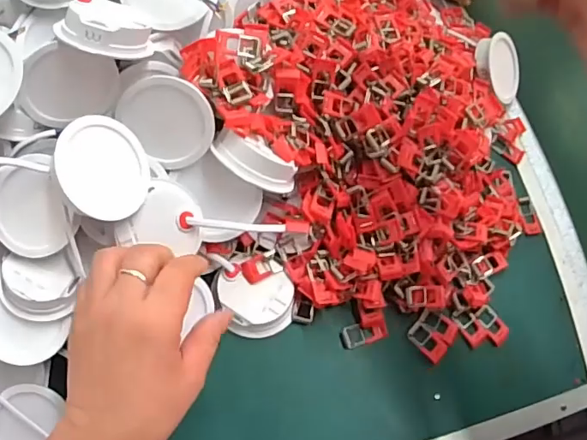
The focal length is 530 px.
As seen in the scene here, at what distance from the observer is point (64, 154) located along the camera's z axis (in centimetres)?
30.4

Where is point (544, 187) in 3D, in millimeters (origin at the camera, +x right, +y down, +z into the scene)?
(253, -42, 489)

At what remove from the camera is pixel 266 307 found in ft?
1.312

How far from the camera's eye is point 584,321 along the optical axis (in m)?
0.438

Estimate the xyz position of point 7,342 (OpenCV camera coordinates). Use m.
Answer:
(-0.206, 0.084, 0.334)

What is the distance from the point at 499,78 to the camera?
487 millimetres

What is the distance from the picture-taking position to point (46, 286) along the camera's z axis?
0.337 meters

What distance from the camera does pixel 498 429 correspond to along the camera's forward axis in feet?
1.313

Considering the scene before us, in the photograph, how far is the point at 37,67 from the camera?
322 millimetres

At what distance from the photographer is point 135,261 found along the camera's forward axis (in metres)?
0.288

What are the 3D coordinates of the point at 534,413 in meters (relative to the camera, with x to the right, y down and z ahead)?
(0.219, 0.157, 0.407)

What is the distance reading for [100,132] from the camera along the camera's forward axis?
32.7 cm
